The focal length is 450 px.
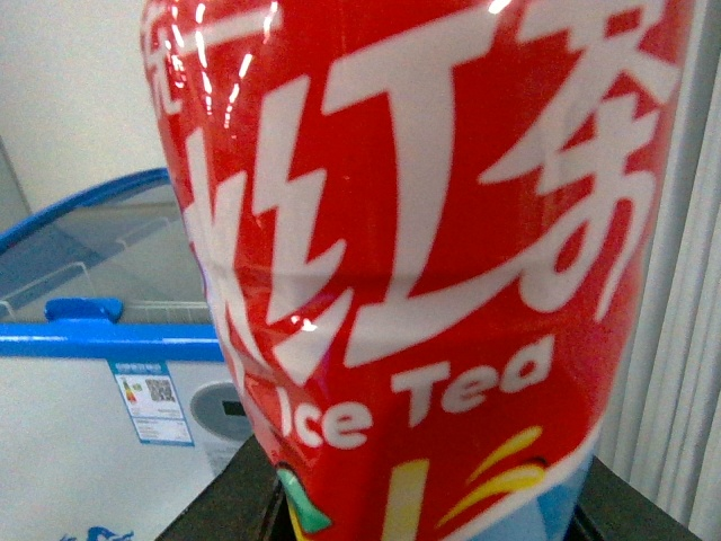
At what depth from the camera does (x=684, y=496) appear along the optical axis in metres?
0.487

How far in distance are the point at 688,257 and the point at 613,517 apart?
48.8cm

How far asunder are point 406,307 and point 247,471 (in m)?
0.038

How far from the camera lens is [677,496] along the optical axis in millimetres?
498

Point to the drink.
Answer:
(428, 259)

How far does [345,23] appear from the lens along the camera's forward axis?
45mm

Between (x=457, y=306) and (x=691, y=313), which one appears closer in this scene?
(x=457, y=306)

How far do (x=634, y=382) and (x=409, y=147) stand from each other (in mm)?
613

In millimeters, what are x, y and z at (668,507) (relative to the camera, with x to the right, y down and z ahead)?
(358, 270, 517)

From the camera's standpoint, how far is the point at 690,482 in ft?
1.569

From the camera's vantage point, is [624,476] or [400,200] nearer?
[400,200]

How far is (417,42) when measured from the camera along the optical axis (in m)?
0.045

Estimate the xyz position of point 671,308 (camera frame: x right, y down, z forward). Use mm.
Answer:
(331, 34, 473)

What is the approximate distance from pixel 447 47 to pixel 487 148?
0.43 inches

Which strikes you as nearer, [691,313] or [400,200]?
[400,200]

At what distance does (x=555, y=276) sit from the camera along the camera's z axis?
0.053 metres

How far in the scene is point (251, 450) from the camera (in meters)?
0.074

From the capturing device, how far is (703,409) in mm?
454
